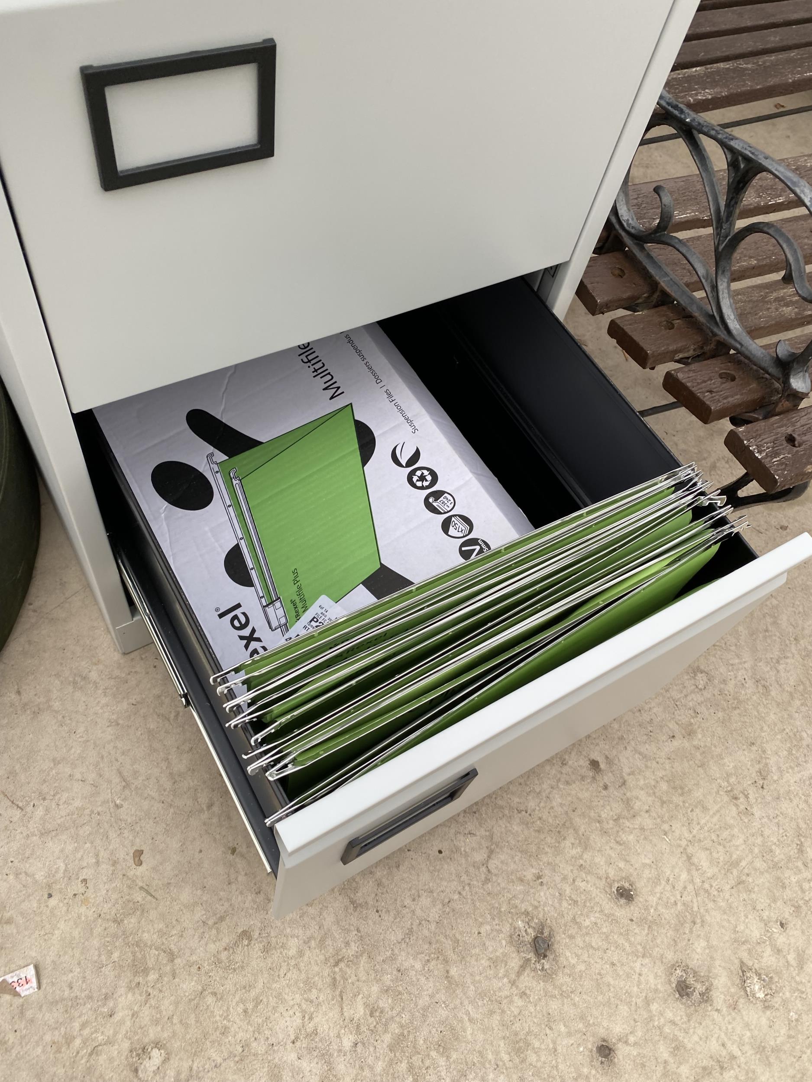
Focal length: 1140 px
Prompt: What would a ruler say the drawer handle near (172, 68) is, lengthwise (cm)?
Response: roughly 11.0 cm

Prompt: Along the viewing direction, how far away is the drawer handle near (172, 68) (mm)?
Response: roughly 656 mm

